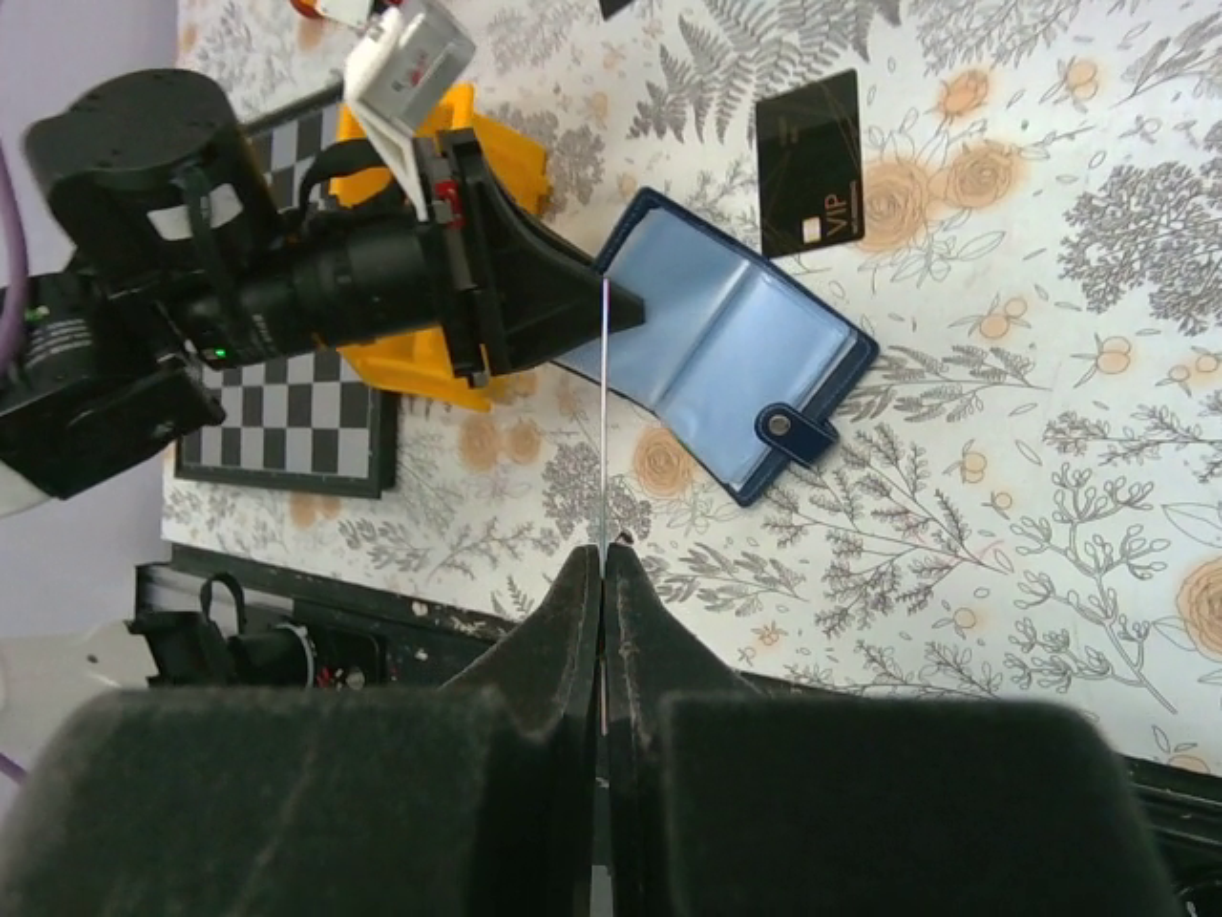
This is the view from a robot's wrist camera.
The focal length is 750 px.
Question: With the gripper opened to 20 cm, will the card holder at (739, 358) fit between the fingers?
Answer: Yes

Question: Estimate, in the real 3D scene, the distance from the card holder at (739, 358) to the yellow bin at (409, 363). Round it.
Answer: 22 cm

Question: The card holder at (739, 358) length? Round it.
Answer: 15 cm

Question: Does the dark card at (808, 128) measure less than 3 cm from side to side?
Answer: No

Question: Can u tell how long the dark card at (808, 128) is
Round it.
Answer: 8 cm

